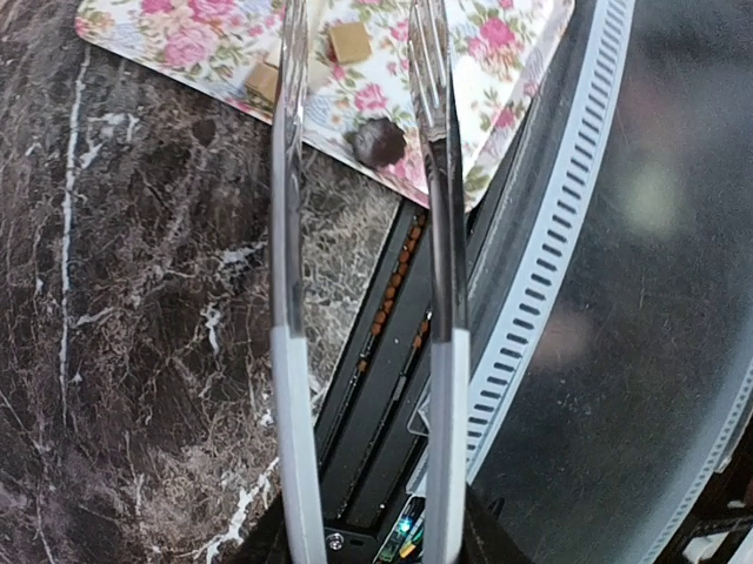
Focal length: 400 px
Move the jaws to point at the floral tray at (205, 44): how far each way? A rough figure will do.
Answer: left by 10 cm, up by 14 cm
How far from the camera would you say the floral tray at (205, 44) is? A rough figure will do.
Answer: 21 cm
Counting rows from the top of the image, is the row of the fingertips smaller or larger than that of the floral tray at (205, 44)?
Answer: larger
